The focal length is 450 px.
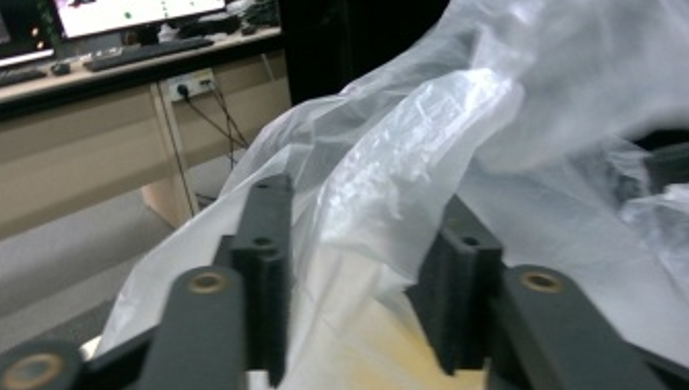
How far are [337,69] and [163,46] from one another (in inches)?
25.44

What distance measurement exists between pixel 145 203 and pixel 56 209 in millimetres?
796

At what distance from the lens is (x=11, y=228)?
4.179 feet

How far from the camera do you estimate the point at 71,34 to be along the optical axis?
4.803 ft

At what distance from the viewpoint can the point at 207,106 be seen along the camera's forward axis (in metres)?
1.582

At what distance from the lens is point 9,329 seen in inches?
56.13

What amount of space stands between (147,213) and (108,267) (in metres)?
0.410

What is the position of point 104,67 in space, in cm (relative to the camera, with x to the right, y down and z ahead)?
(-74.6, -39.7, 131.7)

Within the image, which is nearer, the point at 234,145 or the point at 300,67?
the point at 300,67

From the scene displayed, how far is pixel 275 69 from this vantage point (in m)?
1.712

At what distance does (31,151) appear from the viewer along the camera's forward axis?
124.8 cm

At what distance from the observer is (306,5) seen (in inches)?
50.43

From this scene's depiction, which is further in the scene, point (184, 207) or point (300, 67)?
point (184, 207)

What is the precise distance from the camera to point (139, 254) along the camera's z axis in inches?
69.74

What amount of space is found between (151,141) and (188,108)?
0.174m

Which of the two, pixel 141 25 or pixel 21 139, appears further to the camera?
pixel 141 25

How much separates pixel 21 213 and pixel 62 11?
69.6 cm

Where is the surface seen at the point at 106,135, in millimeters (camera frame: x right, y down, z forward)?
(-776, -194, 1389)

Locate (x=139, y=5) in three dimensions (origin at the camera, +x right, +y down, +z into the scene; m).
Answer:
(-0.738, -0.682, 1.527)

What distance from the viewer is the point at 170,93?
1485 mm

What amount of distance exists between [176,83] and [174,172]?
328 mm
